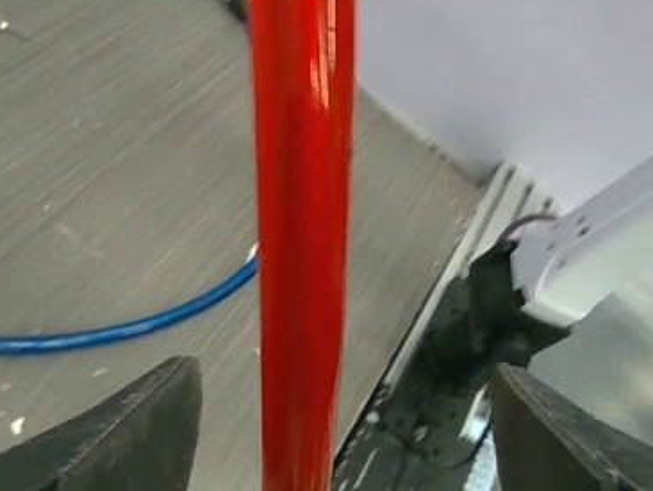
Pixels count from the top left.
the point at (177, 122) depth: 25.4 in
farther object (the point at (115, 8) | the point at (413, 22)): The point at (413, 22)
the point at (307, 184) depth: 3.3 in
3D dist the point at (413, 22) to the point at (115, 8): 12.5 in
